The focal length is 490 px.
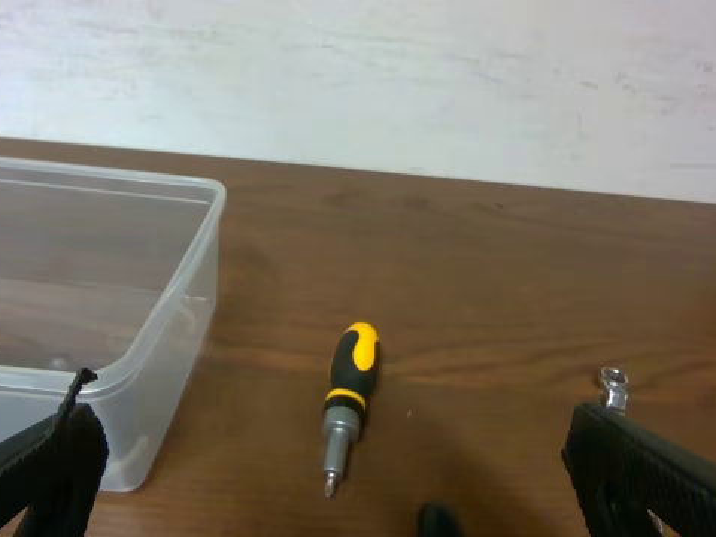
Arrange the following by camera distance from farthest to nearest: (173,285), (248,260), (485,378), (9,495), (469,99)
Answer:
1. (469,99)
2. (248,260)
3. (485,378)
4. (173,285)
5. (9,495)

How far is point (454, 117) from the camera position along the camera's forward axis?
562mm

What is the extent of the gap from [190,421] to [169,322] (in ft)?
0.290

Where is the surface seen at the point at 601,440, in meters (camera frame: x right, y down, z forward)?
(0.042, 0.030, 0.085)

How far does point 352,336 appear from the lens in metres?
0.321

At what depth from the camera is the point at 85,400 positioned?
0.596ft

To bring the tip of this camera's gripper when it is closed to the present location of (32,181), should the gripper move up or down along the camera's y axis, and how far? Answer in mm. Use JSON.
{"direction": "up", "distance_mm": 92}

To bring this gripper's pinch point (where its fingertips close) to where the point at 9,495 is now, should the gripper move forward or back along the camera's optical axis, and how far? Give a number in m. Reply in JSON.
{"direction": "back", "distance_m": 0.027}

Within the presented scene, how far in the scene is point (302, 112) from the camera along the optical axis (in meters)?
0.546

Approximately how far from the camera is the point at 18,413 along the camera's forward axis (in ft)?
0.626

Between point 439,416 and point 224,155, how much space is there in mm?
411

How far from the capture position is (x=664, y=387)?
359 mm

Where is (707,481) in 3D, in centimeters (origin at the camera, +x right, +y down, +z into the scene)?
(4.7, 2.9, 6.8)

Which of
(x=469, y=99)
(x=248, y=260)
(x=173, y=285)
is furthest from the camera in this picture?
(x=469, y=99)

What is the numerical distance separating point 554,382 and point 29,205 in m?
0.381

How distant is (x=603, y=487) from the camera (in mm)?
85

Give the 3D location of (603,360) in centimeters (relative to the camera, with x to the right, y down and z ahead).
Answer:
(18.5, 7.0, 37.6)

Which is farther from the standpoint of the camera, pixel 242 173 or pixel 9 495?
pixel 242 173

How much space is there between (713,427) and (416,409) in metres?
0.200

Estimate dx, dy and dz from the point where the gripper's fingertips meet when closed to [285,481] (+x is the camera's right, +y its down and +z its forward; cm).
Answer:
(-3.4, 8.2, 16.7)

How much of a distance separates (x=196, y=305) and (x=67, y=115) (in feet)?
1.331

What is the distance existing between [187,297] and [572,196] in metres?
0.528

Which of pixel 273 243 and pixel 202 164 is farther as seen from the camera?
pixel 202 164

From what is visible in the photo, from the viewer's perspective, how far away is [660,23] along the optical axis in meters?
0.516

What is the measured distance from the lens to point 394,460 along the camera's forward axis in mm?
281

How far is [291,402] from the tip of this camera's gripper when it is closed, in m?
0.221

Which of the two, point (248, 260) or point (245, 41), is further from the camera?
point (245, 41)
